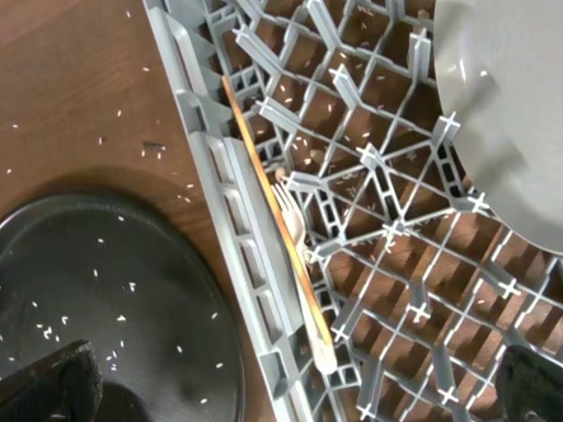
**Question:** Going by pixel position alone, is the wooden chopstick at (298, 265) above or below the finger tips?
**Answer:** Above.

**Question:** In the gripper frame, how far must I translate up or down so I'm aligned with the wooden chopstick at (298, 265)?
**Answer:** Down by 4 in.

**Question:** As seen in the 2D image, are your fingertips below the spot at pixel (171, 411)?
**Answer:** No.

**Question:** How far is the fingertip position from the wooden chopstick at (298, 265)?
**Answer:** 9 in.

